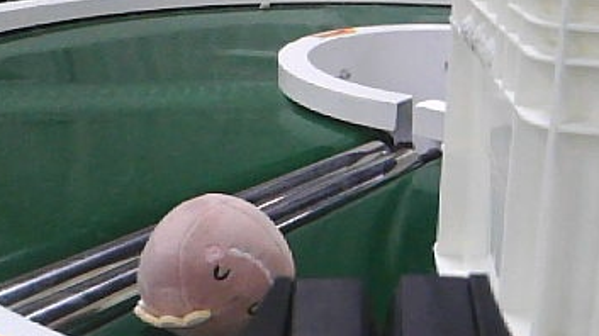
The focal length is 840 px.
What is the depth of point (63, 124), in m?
0.888
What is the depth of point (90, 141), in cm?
83.6
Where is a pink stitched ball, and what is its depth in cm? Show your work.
Pixel: (216, 253)
Edges: (155, 325), (261, 210)
Apparent size = sqrt((261 - 155)^2 + (325 - 210)^2) = 156 px
Actual size ≈ 8.4 cm
Distance = focal length * actual size / apparent size = 840 * 8.4 / 156 = 45.2 cm
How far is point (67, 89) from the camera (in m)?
1.036
